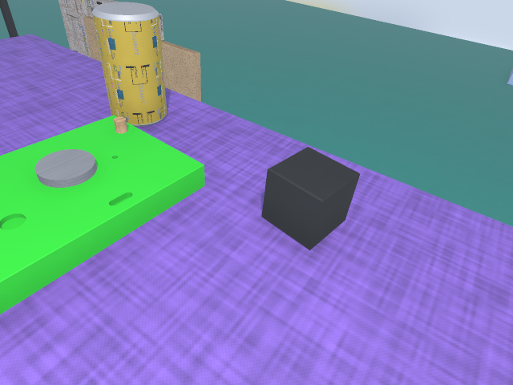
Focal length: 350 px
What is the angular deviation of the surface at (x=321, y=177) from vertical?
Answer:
90°.
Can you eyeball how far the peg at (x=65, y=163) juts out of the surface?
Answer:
0.8 centimeters.
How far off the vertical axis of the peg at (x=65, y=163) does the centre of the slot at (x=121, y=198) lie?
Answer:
6.3 centimeters.
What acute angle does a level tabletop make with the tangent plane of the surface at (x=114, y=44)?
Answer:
90°.
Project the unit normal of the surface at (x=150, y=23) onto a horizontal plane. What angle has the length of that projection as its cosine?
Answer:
1°.
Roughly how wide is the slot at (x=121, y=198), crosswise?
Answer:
0.7 centimeters.
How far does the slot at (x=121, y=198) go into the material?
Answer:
0.5 centimeters.
